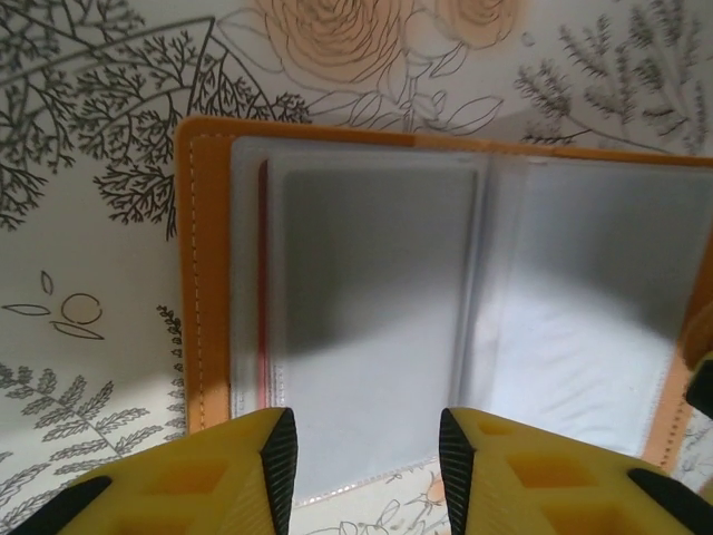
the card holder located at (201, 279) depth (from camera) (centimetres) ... 10
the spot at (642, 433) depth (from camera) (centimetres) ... 14
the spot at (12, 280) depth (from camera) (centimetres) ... 9
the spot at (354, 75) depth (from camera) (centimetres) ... 11
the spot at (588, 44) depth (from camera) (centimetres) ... 13
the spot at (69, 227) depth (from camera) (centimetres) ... 9
